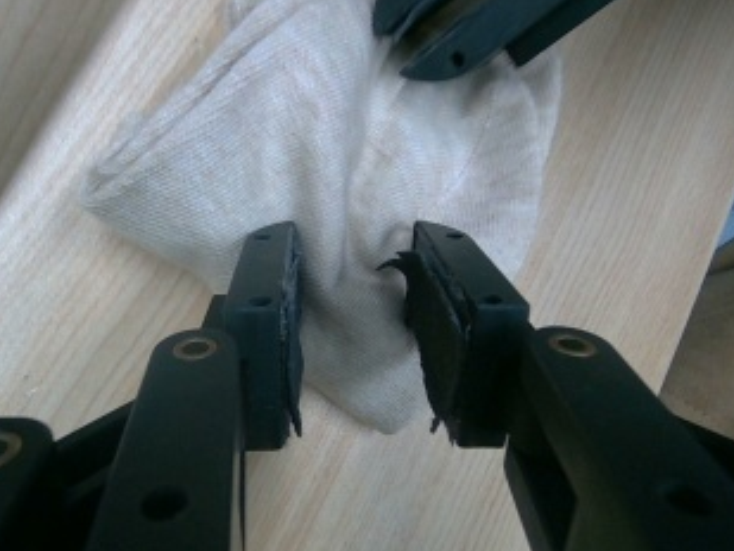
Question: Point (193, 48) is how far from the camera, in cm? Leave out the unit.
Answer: 11.2

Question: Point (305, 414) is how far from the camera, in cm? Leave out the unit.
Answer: 12.1

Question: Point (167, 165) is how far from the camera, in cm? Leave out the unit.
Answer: 7.9

